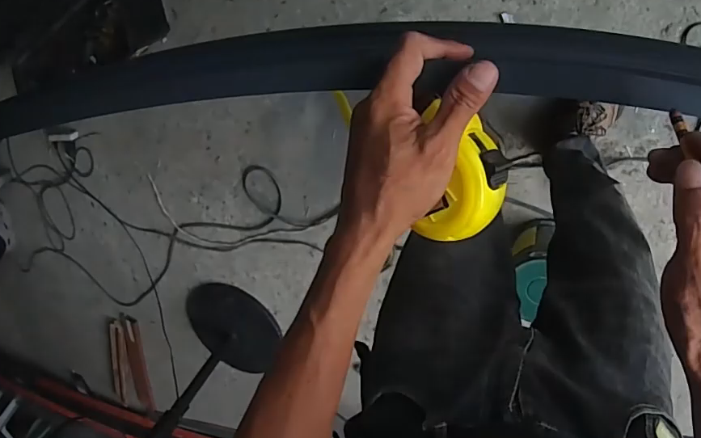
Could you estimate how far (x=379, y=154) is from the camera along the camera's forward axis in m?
0.27

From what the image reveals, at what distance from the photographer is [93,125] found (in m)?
1.48

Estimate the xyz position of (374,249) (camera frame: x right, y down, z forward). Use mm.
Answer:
(14, 17, 284)

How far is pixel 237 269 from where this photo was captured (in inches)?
59.87

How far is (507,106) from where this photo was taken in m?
1.11

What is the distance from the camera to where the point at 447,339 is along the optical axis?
0.45 meters

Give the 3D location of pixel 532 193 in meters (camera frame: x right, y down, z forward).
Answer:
(0.425, -0.065, 1.121)

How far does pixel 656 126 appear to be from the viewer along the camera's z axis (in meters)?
0.93

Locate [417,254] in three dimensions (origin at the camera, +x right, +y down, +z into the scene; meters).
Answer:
(0.079, 0.041, 0.575)

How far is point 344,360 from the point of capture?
29.8 centimetres

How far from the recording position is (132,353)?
6.539 feet

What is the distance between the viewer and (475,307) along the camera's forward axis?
49.6cm
